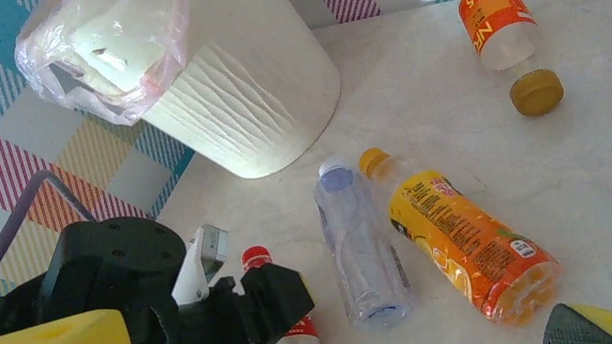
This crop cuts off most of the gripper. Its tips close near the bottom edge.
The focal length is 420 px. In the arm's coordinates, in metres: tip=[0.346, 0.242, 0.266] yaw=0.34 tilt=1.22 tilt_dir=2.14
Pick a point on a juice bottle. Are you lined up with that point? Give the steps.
Juice bottle: at (499, 270)
Spot straight below the gripper: below the picture
Error right in the picture: about 0.005 m
Error up in the picture: about 0.091 m
Picture right, in the arm's axes = (cos(yaw), sin(yaw)) = (cos(0.34), sin(0.34)) = (0.943, 0.333)
Picture up, in the arm's axes = (-sin(yaw), cos(yaw)) = (-0.333, 0.943)
Move = error right * picture right + error up * picture up = 0.005 * (0.943, 0.333) + 0.091 * (-0.333, 0.943) = (-0.026, 0.087) m
Goal = tip + move = (0.346, 0.242) + (-0.026, 0.087) = (0.320, 0.329) m
Length of the move = sqrt((-0.026)^2 + 0.087^2) = 0.091 m
Lined up (within 0.02 m)? 0.091 >= 0.02, so no
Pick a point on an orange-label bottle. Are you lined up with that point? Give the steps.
Orange-label bottle: at (490, 5)
Spot straight below the gripper: below the picture
Error right in the picture: about 0.065 m
Error up in the picture: about 0.347 m
Picture right, in the arm's axes = (cos(yaw), sin(yaw)) = (cos(0.34), sin(0.34)) = (0.943, 0.333)
Picture up, in the arm's axes = (-sin(yaw), cos(yaw)) = (-0.333, 0.943)
Move = error right * picture right + error up * picture up = 0.065 * (0.943, 0.333) + 0.347 * (-0.333, 0.943) = (-0.054, 0.349) m
Goal = tip + move = (0.346, 0.242) + (-0.054, 0.349) = (0.292, 0.591) m
Length of the move = sqrt((-0.054)^2 + 0.349^2) = 0.353 m
Lined up (within 0.02 m)? 0.353 >= 0.02, so no
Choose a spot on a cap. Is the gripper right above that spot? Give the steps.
Cap: at (538, 91)
Spot straight below the gripper: below the picture
Error right in the picture: about 0.072 m
Error up in the picture: about 0.245 m
Picture right, in the arm's axes = (cos(yaw), sin(yaw)) = (cos(0.34), sin(0.34)) = (0.943, 0.333)
Picture up, in the arm's axes = (-sin(yaw), cos(yaw)) = (-0.333, 0.943)
Move = error right * picture right + error up * picture up = 0.072 * (0.943, 0.333) + 0.245 * (-0.333, 0.943) = (-0.014, 0.255) m
Goal = tip + move = (0.346, 0.242) + (-0.014, 0.255) = (0.332, 0.497) m
Length of the move = sqrt((-0.014)^2 + 0.255^2) = 0.255 m
Lined up (within 0.02 m)? 0.255 >= 0.02, so no
